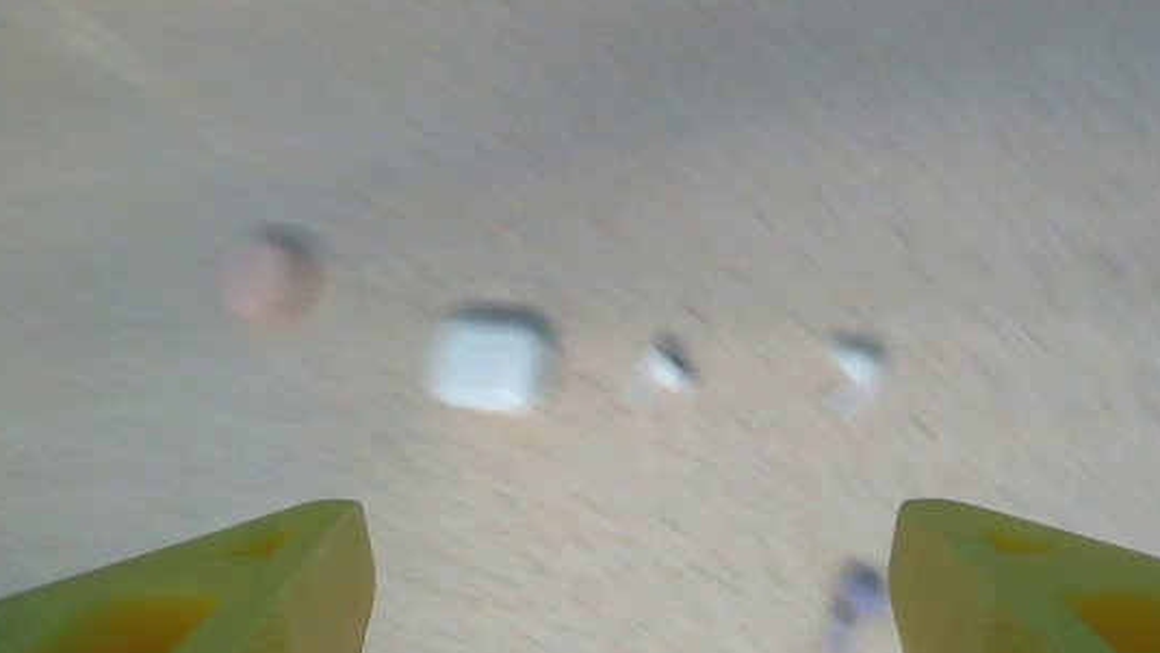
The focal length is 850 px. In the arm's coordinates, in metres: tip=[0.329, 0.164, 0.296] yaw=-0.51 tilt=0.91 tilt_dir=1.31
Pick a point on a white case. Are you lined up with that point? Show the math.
White case: pixel (488, 361)
Going straight down, the gripper lands at: (843, 580)
Error right in the picture ≈ -0.151 m
Error up in the picture ≈ 0.099 m
Picture right, in the arm's axes = (cos(yaw), sin(yaw)) = (cos(-0.51), sin(-0.51)) = (0.873, -0.488)
Picture up, in the arm's axes = (-sin(yaw), cos(yaw)) = (0.488, 0.873)
Move = error right · picture right + error up · picture up = -0.151 · (0.873, -0.488) + 0.099 · (0.488, 0.873) = (-0.084, 0.160) m
Target = tip + move = (0.329, 0.164) + (-0.084, 0.160) = (0.245, 0.324) m
Distance to move = √((-0.084)² + 0.160²) = 0.181 m
Lined up (within 0.02 m)? 0.181 ≥ 0.02, so no
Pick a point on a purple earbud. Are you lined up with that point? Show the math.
Purple earbud: pixel (855, 589)
Going straight down, the gripper lands at: (843, 580)
Error right in the picture ≈ 0.004 m
Error up in the picture ≈ -0.003 m
Picture right, in the arm's axes = (cos(yaw), sin(yaw)) = (cos(-0.51), sin(-0.51)) = (0.873, -0.488)
Picture up, in the arm's axes = (-sin(yaw), cos(yaw)) = (0.488, 0.873)
Move = error right · picture right + error up · picture up = 0.004 · (0.873, -0.488) + (-0.003) · (0.488, 0.873) = (0.002, -0.005) m
Target = tip + move = (0.329, 0.164) + (0.002, -0.005) = (0.331, 0.159) m
Distance to move = √(0.002² + (-0.005)²) = 0.005 m
Lined up (within 0.02 m)? 0.005 < 0.02, so yes
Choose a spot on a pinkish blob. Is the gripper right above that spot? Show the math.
Pinkish blob: pixel (267, 278)
Going straight down, the gripper lands at: (843, 580)
Error right in the picture ≈ -0.291 m
Error up in the picture ≈ 0.157 m
Picture right, in the arm's axes = (cos(yaw), sin(yaw)) = (cos(-0.51), sin(-0.51)) = (0.873, -0.488)
Picture up, in the arm's axes = (-sin(yaw), cos(yaw)) = (0.488, 0.873)
Move = error right · picture right + error up · picture up = -0.291 · (0.873, -0.488) + 0.157 · (0.488, 0.873) = (-0.177, 0.279) m
Target = tip + move = (0.329, 0.164) + (-0.177, 0.279) = (0.152, 0.443) m
Distance to move = √((-0.177)² + 0.279²) = 0.330 m
Lined up (within 0.02 m)? 0.330 ≥ 0.02, so no
